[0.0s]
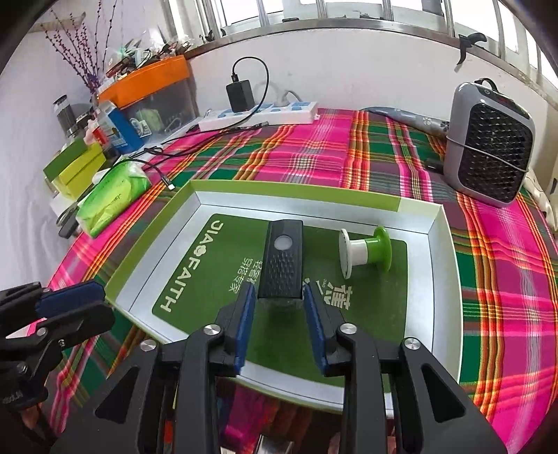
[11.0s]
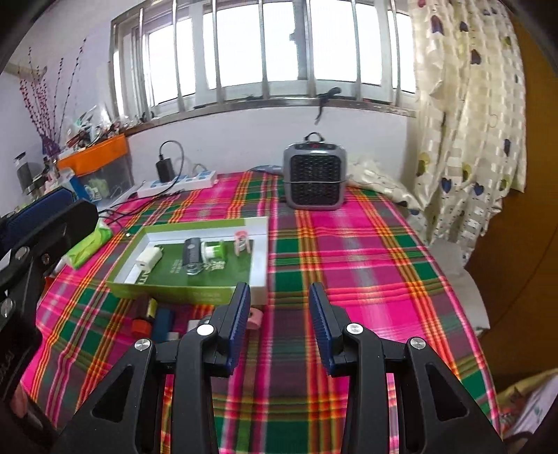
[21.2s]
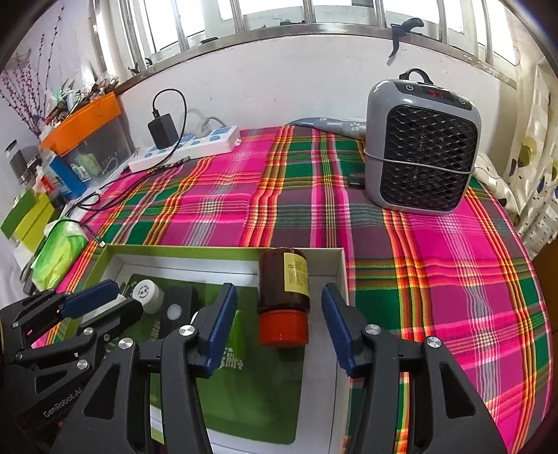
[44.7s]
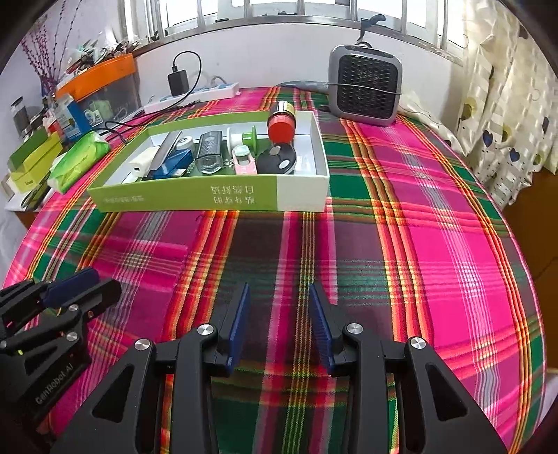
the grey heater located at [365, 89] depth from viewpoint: 248 mm
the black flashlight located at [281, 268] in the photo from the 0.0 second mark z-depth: 134 mm
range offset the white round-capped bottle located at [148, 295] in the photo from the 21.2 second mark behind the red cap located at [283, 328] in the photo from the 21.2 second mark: 51 mm
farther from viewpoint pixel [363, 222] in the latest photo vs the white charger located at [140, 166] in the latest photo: the white charger located at [140, 166] in the latest photo
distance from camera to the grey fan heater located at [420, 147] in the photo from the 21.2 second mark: 140 mm
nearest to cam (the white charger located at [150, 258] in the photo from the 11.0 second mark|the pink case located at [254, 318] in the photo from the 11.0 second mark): the pink case
